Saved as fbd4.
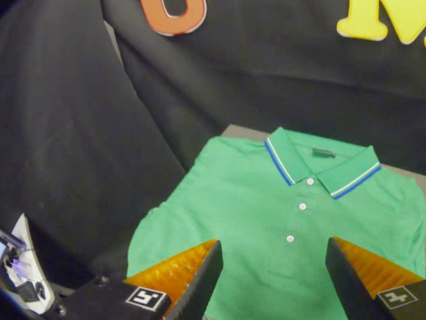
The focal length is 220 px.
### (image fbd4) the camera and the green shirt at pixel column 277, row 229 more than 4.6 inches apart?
yep

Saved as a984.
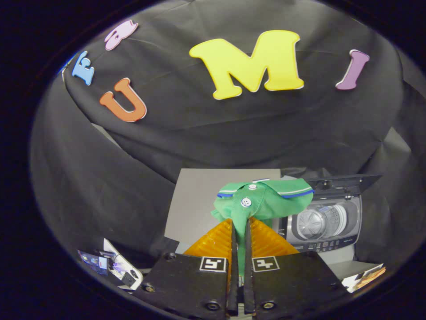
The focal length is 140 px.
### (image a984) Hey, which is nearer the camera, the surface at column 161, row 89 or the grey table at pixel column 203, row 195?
the grey table at pixel column 203, row 195

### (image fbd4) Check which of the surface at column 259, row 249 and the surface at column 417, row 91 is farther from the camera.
the surface at column 417, row 91

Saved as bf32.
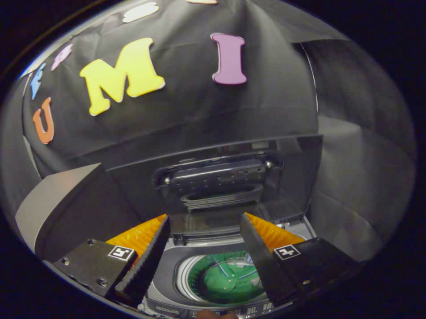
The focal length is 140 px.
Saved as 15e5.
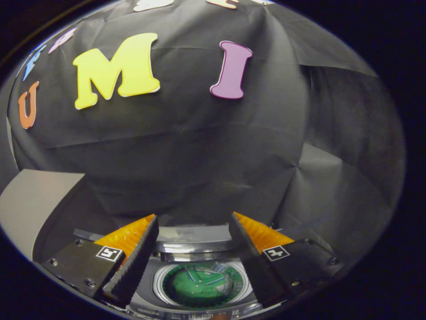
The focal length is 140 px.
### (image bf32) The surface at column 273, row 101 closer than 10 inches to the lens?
nope

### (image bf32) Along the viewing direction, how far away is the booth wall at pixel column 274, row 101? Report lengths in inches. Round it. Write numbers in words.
nineteen inches

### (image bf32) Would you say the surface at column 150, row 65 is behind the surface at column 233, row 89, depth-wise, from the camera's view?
nope

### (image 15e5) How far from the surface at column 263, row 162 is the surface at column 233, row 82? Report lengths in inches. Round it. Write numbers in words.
sixteen inches

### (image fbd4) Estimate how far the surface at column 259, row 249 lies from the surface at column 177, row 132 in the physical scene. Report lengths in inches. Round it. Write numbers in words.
forty-three inches

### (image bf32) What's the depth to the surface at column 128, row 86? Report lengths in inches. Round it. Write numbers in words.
fourteen inches

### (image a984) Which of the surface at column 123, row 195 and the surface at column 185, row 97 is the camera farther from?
the surface at column 123, row 195

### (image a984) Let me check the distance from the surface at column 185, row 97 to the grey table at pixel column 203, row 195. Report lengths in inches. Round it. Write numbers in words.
eighteen inches

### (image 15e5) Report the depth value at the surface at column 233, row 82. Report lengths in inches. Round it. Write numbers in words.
seventeen inches

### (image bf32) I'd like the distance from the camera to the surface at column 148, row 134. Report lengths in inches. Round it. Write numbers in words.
twenty inches

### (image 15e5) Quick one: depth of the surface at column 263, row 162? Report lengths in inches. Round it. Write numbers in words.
twenty-four inches

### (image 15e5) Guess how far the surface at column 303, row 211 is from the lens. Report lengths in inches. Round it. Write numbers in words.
twenty inches

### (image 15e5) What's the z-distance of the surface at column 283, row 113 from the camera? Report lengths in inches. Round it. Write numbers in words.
nineteen inches

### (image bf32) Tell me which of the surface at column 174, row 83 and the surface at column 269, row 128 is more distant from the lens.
the surface at column 269, row 128

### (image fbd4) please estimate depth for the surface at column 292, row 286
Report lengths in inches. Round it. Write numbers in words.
seven inches

